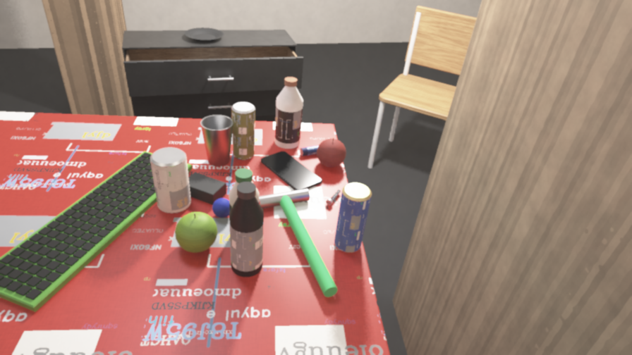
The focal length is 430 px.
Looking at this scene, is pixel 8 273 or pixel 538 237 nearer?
pixel 8 273

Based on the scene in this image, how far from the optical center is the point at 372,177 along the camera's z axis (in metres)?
2.482

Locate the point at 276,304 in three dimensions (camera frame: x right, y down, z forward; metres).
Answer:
(-0.066, 0.211, 0.715)

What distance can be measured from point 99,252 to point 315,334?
0.412 meters

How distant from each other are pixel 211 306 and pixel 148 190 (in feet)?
1.063

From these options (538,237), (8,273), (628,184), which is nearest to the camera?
(628,184)

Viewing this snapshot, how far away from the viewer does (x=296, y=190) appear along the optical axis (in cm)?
93.1

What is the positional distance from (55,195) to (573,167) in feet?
3.267

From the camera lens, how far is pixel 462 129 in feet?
3.863

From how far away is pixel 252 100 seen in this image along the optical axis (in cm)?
193.6

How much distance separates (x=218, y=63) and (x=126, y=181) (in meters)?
0.937

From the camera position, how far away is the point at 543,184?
0.831 metres

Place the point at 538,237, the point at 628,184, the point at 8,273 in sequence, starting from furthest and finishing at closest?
the point at 538,237 > the point at 8,273 > the point at 628,184

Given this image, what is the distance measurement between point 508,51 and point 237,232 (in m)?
0.719

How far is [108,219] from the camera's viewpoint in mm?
820

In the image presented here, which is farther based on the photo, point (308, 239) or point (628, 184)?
point (308, 239)

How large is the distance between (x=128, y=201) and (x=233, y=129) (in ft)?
0.931

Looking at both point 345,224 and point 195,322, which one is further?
point 345,224

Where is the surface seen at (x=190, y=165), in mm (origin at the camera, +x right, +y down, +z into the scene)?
(-288, -27, 992)

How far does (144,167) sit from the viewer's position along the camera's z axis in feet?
3.158

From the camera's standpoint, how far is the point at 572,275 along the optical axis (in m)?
0.749

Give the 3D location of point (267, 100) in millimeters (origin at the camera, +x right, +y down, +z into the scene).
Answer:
(-219, -351, 1958)

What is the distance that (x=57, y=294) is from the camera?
694 millimetres
